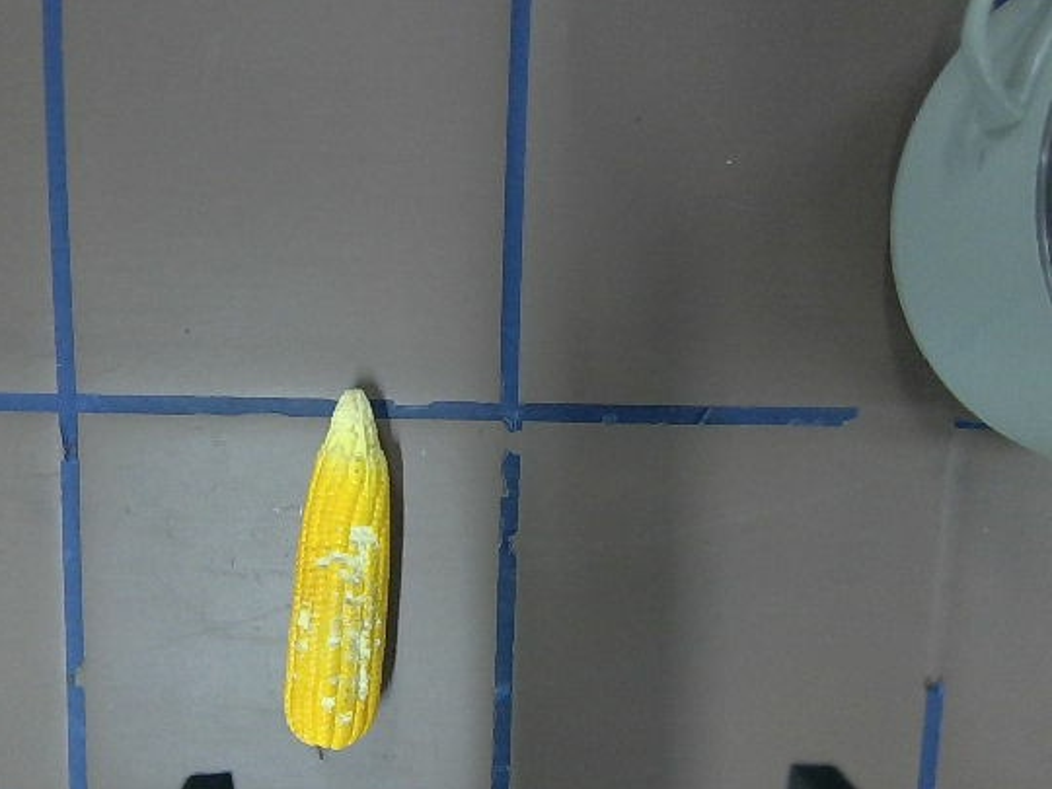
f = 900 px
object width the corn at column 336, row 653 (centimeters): 4.7
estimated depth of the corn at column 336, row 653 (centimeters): 45.3
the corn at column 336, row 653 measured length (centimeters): 18.2
